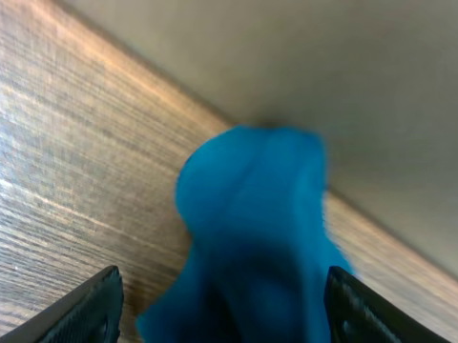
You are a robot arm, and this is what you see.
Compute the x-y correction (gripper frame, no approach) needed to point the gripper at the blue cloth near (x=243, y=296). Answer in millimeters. You'd move 7mm to the right and 22mm down.
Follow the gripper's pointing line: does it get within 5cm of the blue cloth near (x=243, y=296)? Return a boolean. true
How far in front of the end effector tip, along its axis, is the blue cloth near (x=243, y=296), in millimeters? Around 13mm to go.
